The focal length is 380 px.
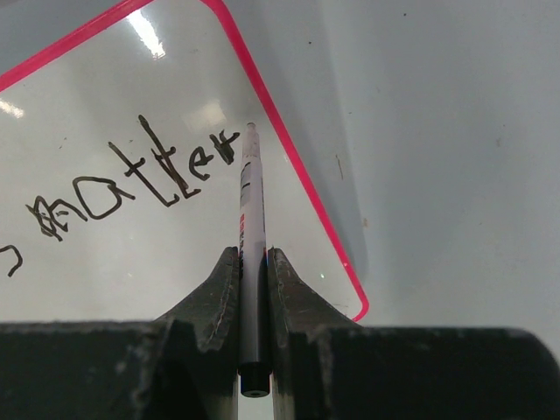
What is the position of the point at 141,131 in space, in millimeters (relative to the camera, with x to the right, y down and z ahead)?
(-75, -42, 198)

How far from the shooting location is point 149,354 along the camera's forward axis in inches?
1.40

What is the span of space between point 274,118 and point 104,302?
19.1cm

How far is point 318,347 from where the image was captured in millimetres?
39

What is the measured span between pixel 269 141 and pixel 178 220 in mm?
79

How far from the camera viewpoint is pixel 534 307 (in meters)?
0.329

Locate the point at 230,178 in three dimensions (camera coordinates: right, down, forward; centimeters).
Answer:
(-3.0, -1.9, 22.4)

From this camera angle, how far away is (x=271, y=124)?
206mm

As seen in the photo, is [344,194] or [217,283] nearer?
[217,283]

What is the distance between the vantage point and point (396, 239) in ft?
1.163

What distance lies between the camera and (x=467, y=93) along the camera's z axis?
0.350m

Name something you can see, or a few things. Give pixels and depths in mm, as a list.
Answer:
- marker [249, 195]: 159 mm

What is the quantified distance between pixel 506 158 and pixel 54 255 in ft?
1.212

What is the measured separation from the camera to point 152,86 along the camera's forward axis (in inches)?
7.25

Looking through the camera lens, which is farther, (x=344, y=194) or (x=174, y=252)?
(x=344, y=194)

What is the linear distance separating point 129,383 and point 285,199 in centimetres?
20.9

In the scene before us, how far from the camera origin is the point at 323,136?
0.375m
